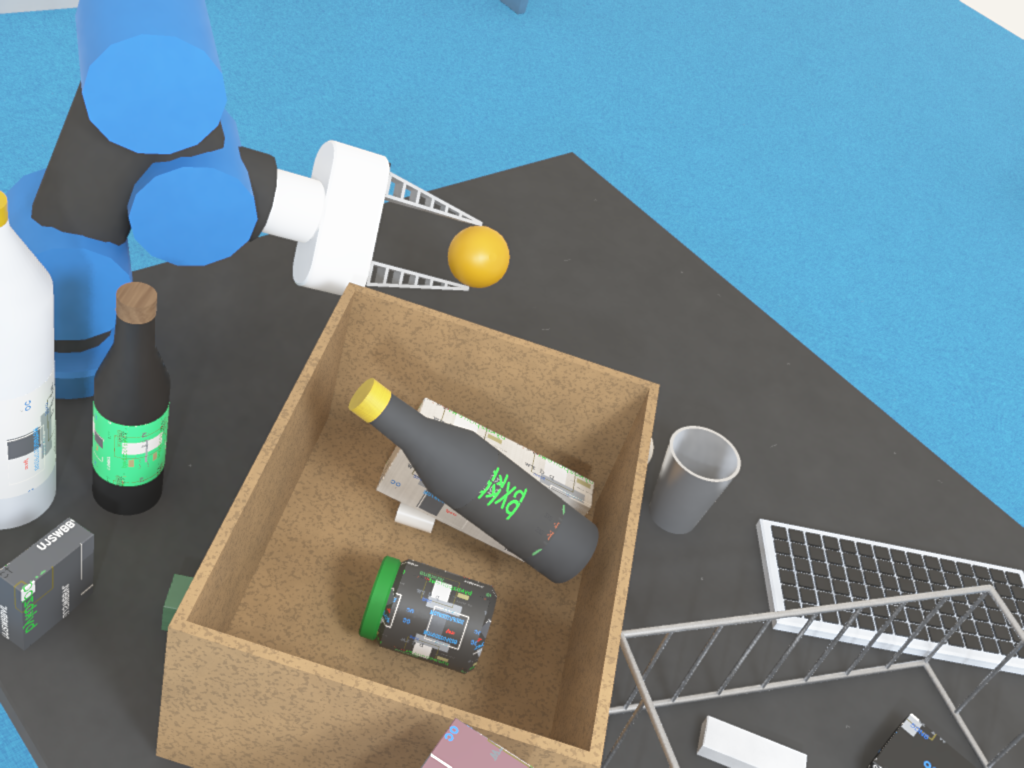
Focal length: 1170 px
Let me know the length of the cup.
Answer:
~10.8cm
how far is the cup at (687, 489) from the jar at (429, 614) in real life
Answer:
~30.9cm
Could you tell me the width of the bottle at (131, 409)?
Answer:
~5.7cm
Give me the range from the camera to the jar.
Answer:
~94.8cm
When you look at this picture and think about how far things are from the camera, which would you say is nearer, the bottle at (131, 409) or the cylinder?
Answer:
the bottle
